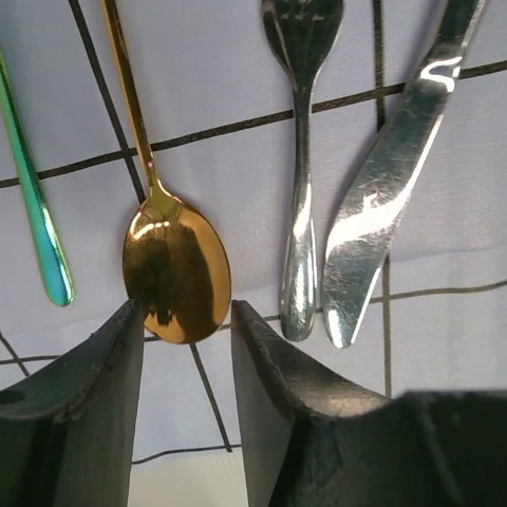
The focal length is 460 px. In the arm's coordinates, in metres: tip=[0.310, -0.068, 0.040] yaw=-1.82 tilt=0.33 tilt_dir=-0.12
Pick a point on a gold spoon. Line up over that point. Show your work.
Gold spoon: pixel (174, 254)
Going straight down, the gripper lands at: (189, 270)
Offset right in the image ≈ -0.006 m
Offset up in the image ≈ 0.007 m
Image right, in the arm's axes = (cos(yaw), sin(yaw)) = (cos(-1.82), sin(-1.82)) = (-0.247, -0.969)
Image up, in the arm's axes = (-sin(yaw), cos(yaw)) = (0.969, -0.247)
Move = offset right × image right + offset up × image up = -0.006 × (-0.247, -0.969) + 0.007 × (0.969, -0.247) = (0.008, 0.004) m
Target = tip + move = (0.310, -0.068) + (0.008, 0.004) = (0.318, -0.064) m
Distance to move = √(0.008² + 0.004²) = 0.009 m
Lined up before moving (within 0.02 m)? 0.009 < 0.02, so yes
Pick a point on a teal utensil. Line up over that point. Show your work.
Teal utensil: pixel (53, 266)
Going straight down, the gripper lands at: (189, 270)
Offset right in the image ≈ -0.053 m
Offset up in the image ≈ -0.002 m
Image right, in the arm's axes = (cos(yaw), sin(yaw)) = (cos(-1.82), sin(-1.82)) = (-0.247, -0.969)
Image up, in the arm's axes = (-sin(yaw), cos(yaw)) = (0.969, -0.247)
Move = offset right × image right + offset up × image up = -0.053 × (-0.247, -0.969) + (-0.002) × (0.969, -0.247) = (0.011, 0.052) m
Target = tip + move = (0.310, -0.068) + (0.011, 0.052) = (0.321, -0.016) m
Distance to move = √(0.011² + 0.052²) = 0.053 m
Lined up before moving (within 0.02 m)? 0.053 ≥ 0.02, so no
